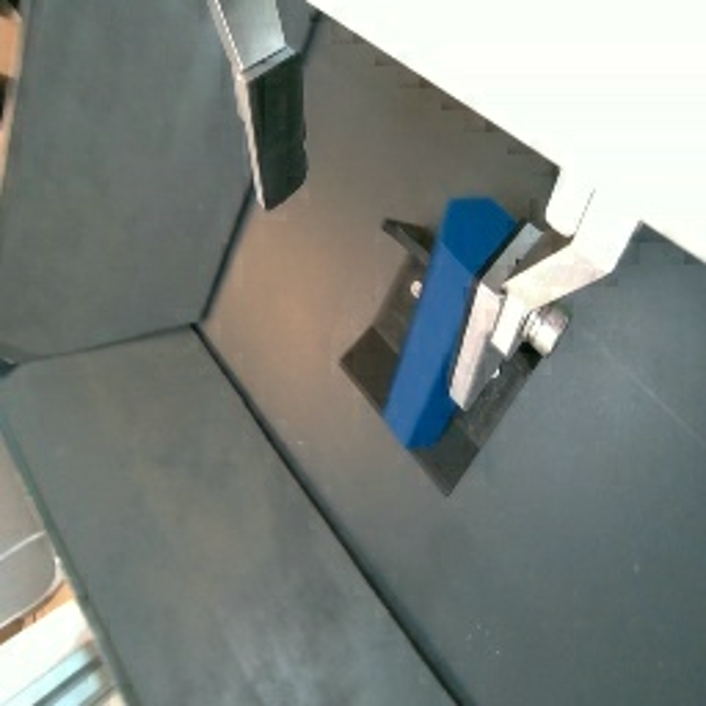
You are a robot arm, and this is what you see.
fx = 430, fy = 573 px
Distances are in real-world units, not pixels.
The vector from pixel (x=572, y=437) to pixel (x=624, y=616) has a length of 102 mm.
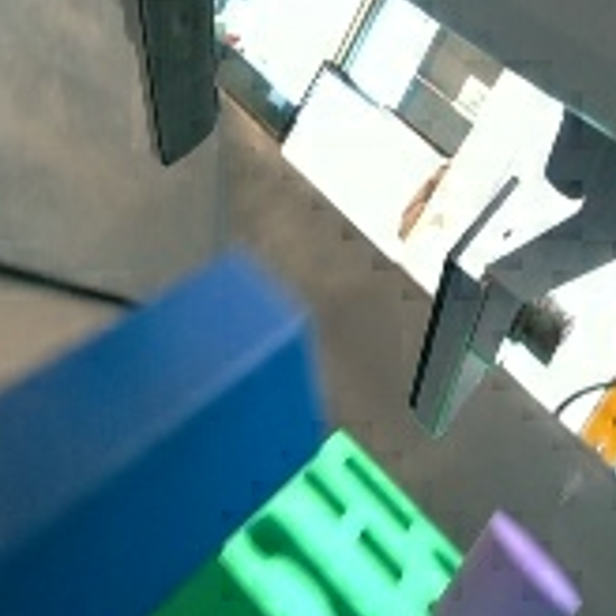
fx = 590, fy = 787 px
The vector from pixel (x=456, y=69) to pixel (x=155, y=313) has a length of 4683 mm.
